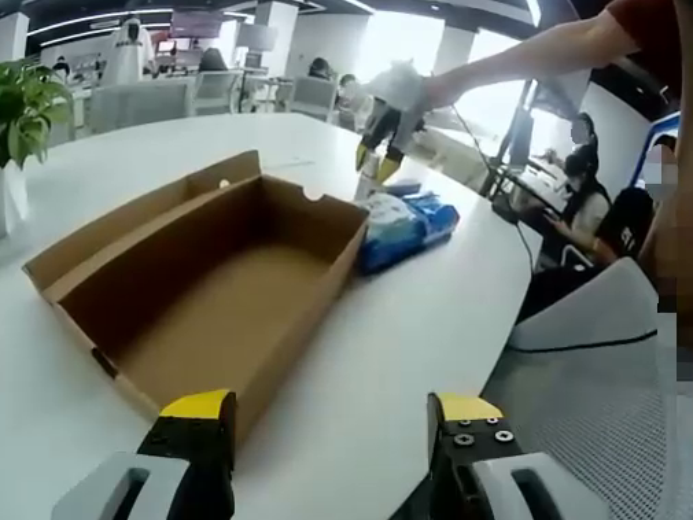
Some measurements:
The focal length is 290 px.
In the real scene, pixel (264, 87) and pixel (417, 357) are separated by 462.5 centimeters, point to point.
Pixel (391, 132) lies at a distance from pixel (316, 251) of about 23.2 centimeters.
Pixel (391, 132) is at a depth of 43.5 centimeters.
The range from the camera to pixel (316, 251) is 38.1 centimeters.
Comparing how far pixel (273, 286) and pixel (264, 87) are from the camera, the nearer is pixel (273, 286).
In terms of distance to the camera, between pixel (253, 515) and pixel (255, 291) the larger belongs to pixel (255, 291).
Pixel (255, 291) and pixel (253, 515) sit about 22.9 centimeters from each other.
